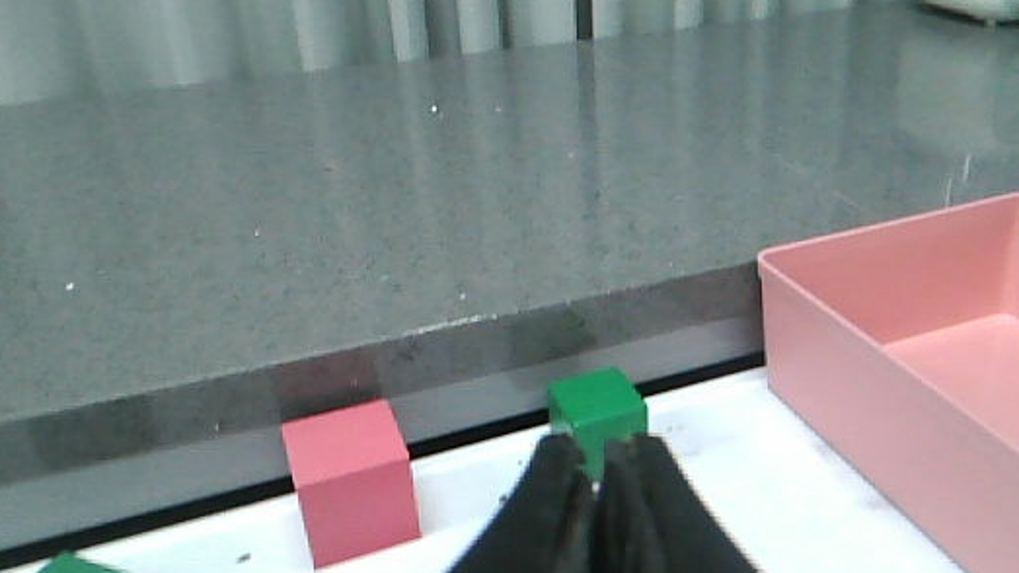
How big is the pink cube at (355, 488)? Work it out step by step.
Real size ≈ 8.0 cm
Edges: (337, 412), (371, 550)
Apparent size = √((371 - 337)² + (550 - 412)²) = 142 px
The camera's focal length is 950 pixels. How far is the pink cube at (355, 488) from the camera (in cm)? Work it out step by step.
Distance = focal length · real size / apparent size = 950 · 8.0 / 142 = 53.5 cm
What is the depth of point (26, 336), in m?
0.572
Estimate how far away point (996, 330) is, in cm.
72.8
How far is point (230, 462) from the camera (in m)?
0.563
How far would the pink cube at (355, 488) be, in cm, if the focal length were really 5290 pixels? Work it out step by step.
Distance = focal length · real size / apparent size = 5290 · 8.0 / 142 = 298.0 cm
